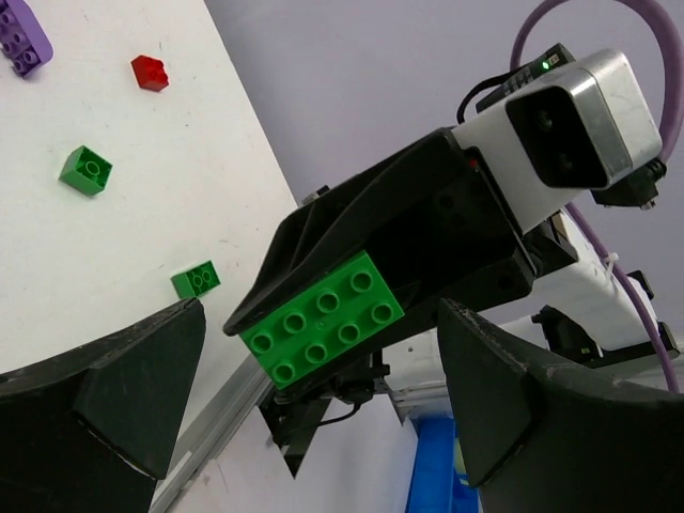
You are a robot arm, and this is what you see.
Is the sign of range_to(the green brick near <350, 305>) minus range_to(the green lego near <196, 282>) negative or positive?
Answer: Negative.
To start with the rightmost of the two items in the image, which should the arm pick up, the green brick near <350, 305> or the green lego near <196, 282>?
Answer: The green brick.
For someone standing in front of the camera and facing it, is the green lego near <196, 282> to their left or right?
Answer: Right.
